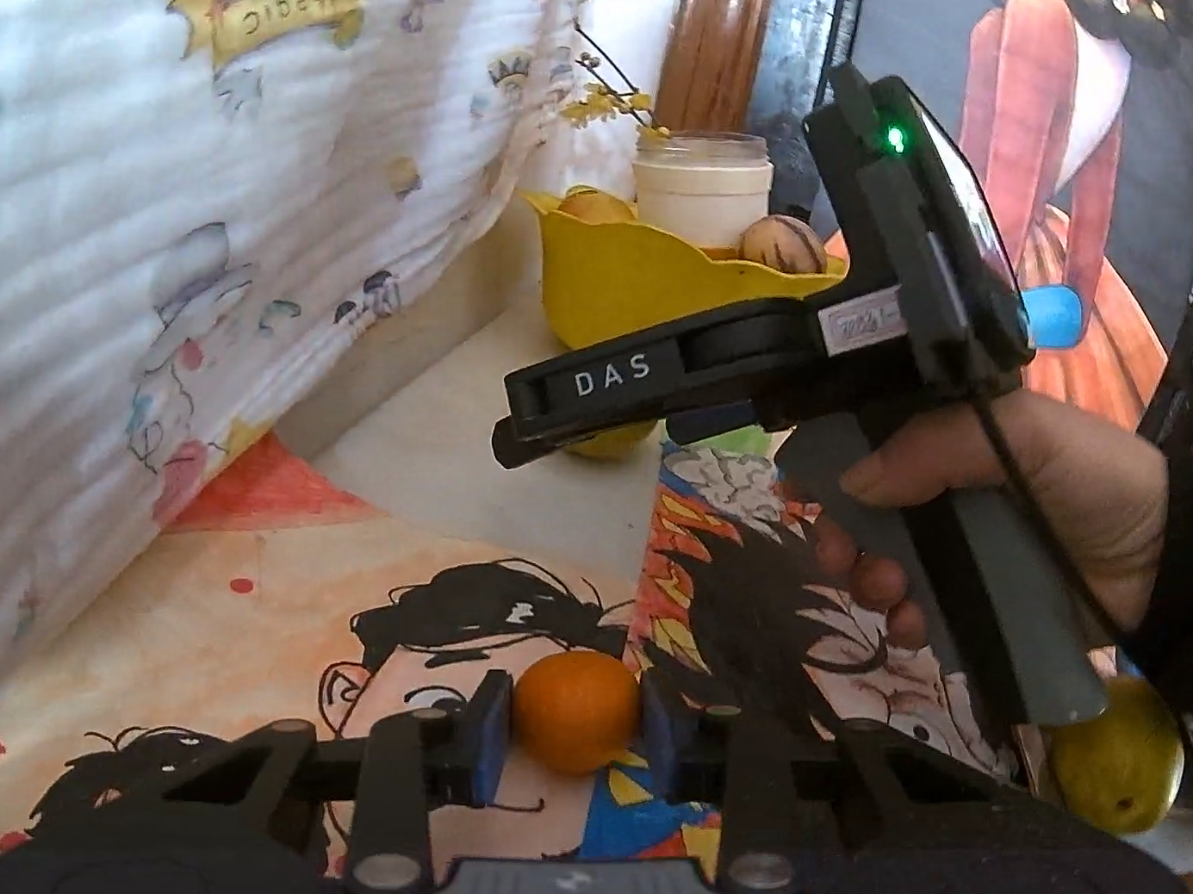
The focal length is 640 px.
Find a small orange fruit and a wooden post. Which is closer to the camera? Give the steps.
Small orange fruit: at (576, 710), depth ~ 13.5 cm
Wooden post: at (721, 28), depth ~ 37.7 cm
Compare the depths: 13.5 < 37.7
Answer: small orange fruit
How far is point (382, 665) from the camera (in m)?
0.171
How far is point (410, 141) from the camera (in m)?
0.201
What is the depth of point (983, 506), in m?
0.132
